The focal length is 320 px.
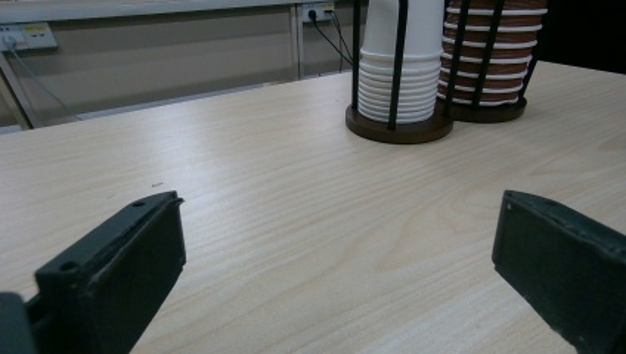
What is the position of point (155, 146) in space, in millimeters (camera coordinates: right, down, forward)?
(-148, -29, 300)

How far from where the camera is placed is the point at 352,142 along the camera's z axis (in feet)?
0.98

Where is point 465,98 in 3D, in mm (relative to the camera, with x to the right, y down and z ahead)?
(157, -81, 327)

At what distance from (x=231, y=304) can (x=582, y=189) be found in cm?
24.5

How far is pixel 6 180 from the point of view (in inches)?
10.01

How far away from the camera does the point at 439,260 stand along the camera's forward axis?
0.568ft

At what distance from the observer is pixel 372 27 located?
28.1cm

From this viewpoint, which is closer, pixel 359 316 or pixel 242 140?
pixel 359 316

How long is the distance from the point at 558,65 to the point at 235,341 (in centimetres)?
60.8

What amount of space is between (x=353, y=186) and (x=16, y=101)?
1541 mm

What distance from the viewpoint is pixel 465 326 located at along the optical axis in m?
0.14

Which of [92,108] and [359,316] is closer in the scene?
[359,316]

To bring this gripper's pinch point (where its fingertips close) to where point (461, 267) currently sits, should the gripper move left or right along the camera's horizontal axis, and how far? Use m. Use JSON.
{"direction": "right", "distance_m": 0.069}

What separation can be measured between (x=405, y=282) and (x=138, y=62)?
5.075 feet

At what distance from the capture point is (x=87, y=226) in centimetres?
20.6

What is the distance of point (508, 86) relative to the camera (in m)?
0.31

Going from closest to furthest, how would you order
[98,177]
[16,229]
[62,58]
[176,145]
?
[16,229] → [98,177] → [176,145] → [62,58]

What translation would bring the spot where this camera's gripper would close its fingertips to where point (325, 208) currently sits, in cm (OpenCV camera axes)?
(-0.1, 1.3, 10.1)

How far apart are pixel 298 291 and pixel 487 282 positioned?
0.311 feet

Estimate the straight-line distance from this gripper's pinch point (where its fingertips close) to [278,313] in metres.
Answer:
0.07

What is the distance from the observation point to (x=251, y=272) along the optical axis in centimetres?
17.0

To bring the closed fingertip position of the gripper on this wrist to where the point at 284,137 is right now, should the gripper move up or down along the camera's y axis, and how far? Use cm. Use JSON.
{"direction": "up", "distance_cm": 4.6}

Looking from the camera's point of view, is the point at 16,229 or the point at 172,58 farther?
the point at 172,58

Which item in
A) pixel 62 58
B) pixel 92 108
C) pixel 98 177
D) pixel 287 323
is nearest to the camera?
pixel 287 323

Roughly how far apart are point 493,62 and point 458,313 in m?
0.25

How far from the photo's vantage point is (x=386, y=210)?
0.21 m

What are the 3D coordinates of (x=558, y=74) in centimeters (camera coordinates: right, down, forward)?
(35.7, -14.9, 46.0)
